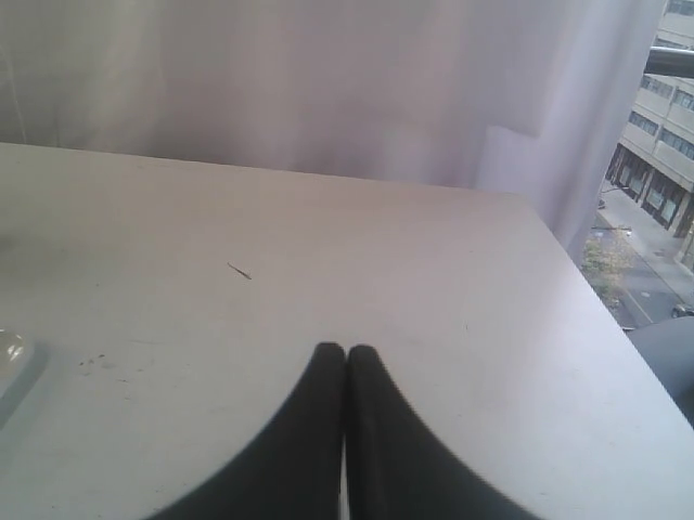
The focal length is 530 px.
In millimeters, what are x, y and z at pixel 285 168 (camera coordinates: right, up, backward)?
(-90, 99, -802)

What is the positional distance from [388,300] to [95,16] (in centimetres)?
55.5

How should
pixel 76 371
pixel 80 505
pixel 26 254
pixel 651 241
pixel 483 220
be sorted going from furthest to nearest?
pixel 651 241 → pixel 483 220 → pixel 26 254 → pixel 76 371 → pixel 80 505

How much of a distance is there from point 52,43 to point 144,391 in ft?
1.894

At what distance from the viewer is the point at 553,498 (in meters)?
0.321

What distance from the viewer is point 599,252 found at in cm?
199.7

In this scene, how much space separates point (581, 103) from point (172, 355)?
0.614m

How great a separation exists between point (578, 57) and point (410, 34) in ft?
0.727

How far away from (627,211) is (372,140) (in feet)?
5.310

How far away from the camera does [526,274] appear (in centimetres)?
55.4

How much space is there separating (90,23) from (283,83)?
0.870ft

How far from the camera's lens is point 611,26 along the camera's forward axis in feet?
2.243

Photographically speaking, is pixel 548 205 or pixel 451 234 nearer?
pixel 451 234

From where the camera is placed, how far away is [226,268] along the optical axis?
1.730 feet

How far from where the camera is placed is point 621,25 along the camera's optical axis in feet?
2.229

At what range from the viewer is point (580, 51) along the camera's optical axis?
70.1 centimetres

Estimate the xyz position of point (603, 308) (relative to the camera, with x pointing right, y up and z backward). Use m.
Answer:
(0.242, -0.069, -0.507)

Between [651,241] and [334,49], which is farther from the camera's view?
[651,241]

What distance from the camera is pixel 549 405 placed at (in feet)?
1.276

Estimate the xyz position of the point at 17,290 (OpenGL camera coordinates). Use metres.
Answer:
(-0.286, -0.049, -0.470)

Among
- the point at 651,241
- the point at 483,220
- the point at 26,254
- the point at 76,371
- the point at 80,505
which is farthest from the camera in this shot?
the point at 651,241

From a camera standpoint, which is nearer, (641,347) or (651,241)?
(641,347)

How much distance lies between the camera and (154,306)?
1.527 ft
